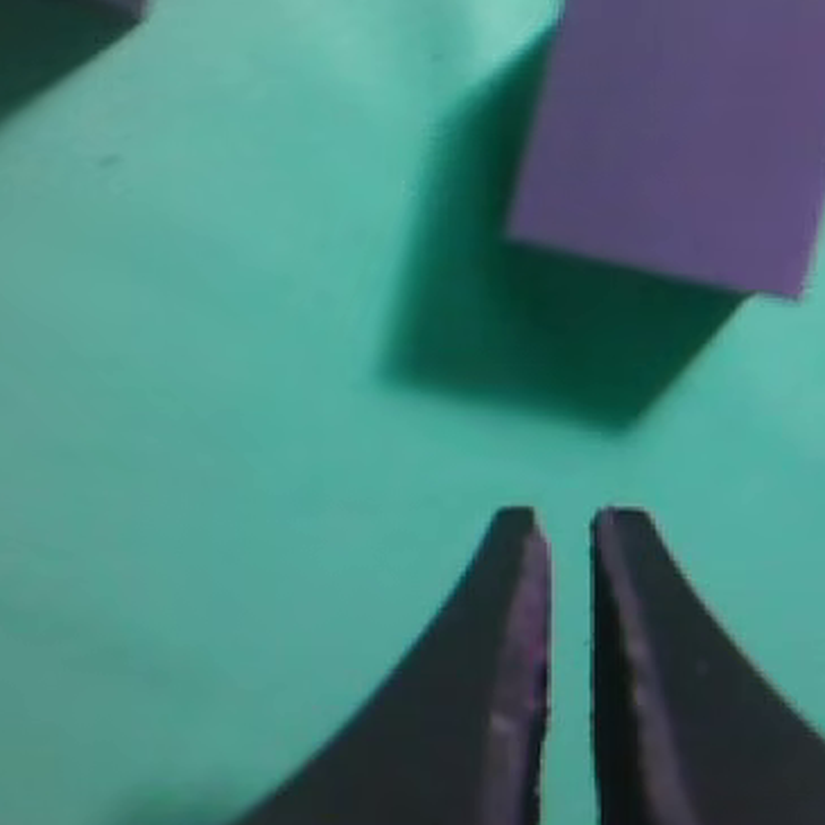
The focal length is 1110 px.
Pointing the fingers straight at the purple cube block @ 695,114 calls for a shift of 25mm right and 18mm up.
